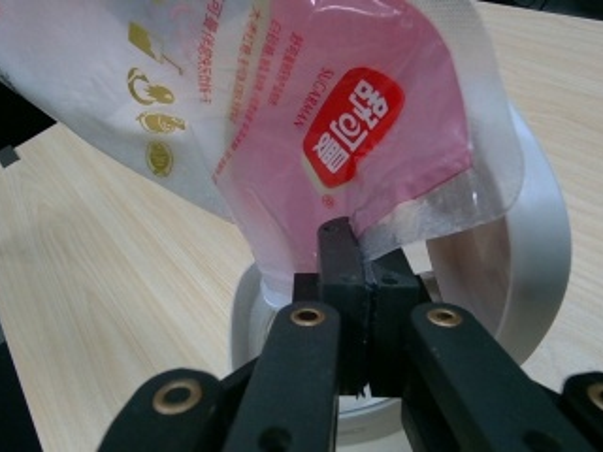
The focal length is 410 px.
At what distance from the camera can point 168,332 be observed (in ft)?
0.968

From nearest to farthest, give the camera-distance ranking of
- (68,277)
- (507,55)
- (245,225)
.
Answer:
(245,225) → (68,277) → (507,55)

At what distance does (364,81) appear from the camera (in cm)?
8.9

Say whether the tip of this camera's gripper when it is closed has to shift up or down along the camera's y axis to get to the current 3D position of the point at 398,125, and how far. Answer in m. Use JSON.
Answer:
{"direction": "up", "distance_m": 0.028}

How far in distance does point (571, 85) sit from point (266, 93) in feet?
1.183

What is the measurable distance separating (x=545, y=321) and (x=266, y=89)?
0.087m

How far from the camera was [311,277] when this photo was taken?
0.339 feet

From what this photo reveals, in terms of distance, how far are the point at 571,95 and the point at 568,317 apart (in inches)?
8.55

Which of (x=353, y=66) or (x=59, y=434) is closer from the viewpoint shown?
(x=353, y=66)

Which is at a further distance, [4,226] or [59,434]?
[4,226]

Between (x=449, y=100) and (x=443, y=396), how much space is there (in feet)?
0.173

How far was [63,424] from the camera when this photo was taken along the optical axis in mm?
270

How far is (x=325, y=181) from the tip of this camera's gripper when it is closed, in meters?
0.021

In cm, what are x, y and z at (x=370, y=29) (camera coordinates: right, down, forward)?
(1.4, -4.0, 8.2)

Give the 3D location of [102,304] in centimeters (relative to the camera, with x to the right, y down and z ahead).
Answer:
(-15.6, 6.2, 32.7)

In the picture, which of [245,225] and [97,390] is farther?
[97,390]

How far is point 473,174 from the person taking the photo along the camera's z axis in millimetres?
75

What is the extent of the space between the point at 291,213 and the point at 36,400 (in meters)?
0.264

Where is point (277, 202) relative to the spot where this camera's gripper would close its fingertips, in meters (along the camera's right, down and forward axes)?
(-0.021, -0.014, 0.026)

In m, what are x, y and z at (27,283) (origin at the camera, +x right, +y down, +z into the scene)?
(-0.239, 0.050, 0.365)

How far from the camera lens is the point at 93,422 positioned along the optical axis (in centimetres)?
26.6

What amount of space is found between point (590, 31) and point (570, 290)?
12.15 inches

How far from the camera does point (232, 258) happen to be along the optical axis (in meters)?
0.322

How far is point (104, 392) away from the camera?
277 mm

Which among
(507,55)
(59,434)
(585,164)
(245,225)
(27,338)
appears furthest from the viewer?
(507,55)

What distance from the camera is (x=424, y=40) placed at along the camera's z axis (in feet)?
0.251

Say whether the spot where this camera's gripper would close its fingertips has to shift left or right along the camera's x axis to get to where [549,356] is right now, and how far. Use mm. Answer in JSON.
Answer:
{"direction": "right", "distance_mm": 125}
